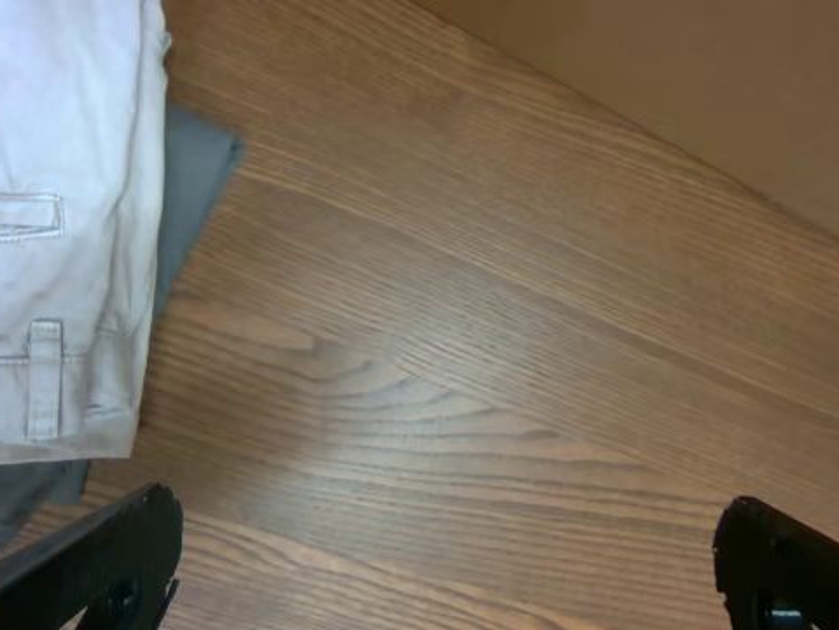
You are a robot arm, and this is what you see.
wrist cam says up or down from the tool axis for the cloth at (28,79)?
[A] down
[B] up
B

I need to center on the cloth at (28,79). Shift left or right?
[A] left
[B] right
A

How far ahead along the tool axis is the cloth at (28,79) from the TCP?
[A] 22 cm
[B] 16 cm
A

